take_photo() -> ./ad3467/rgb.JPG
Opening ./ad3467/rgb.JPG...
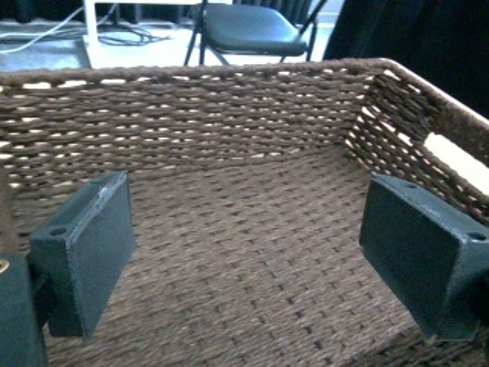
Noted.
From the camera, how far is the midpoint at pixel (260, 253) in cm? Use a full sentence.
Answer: From where the picture was taken, the midpoint at pixel (260, 253) is about 29.4 cm away.
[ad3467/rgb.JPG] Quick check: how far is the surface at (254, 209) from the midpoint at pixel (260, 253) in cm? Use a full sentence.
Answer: The 3D distance between the surface at (254, 209) and the midpoint at pixel (260, 253) comes to 4.8 cm.
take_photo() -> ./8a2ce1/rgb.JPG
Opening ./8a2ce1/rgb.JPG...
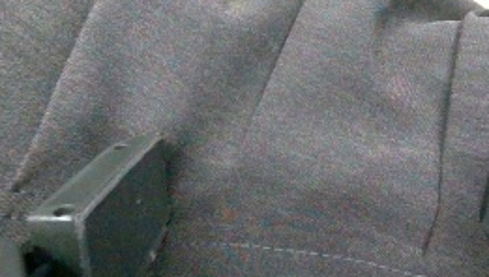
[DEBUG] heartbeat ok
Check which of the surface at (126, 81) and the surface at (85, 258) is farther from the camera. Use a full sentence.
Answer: Of the two, the surface at (126, 81) and the surface at (85, 258), the farther is the surface at (126, 81).
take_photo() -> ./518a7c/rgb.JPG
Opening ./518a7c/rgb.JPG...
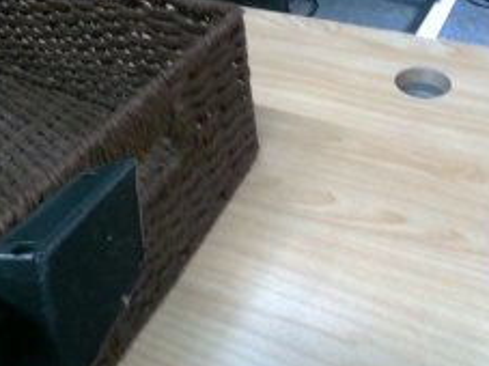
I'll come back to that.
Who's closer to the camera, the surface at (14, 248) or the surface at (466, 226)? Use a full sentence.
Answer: The nearer to the camera, of the surface at (14, 248) and the surface at (466, 226), is the surface at (14, 248).
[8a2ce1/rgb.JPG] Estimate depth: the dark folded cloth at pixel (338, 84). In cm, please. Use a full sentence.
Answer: The depth of the dark folded cloth at pixel (338, 84) is 11.3 cm.
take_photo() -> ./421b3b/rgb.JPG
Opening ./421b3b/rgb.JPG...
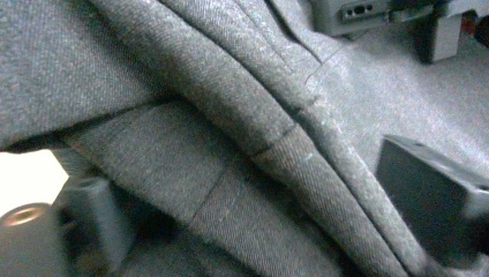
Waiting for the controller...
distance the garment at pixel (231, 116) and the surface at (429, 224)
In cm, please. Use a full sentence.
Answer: The vector from the garment at pixel (231, 116) to the surface at (429, 224) has a length of 6.5 cm.
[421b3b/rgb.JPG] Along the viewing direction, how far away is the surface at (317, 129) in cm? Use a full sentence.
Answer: The range from the camera to the surface at (317, 129) is 6.4 cm.
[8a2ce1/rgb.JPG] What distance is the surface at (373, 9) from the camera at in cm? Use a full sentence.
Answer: The surface at (373, 9) sits 12.1 cm from the camera.
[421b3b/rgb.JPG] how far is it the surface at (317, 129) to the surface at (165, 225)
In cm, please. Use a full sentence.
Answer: The Euclidean distance from the surface at (317, 129) to the surface at (165, 225) measures 5.0 cm.
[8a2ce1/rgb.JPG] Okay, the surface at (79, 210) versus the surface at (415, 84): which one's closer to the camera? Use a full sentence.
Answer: Of the surface at (79, 210) and the surface at (415, 84), the shallower in depth is the surface at (79, 210).
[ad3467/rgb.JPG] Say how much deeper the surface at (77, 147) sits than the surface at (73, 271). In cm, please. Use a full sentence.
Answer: The surface at (77, 147) is more remote from the camera than the surface at (73, 271) by 19.3 cm.
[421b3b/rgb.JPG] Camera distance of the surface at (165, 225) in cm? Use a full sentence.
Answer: The distance between the lens and the surface at (165, 225) is 7.2 cm.
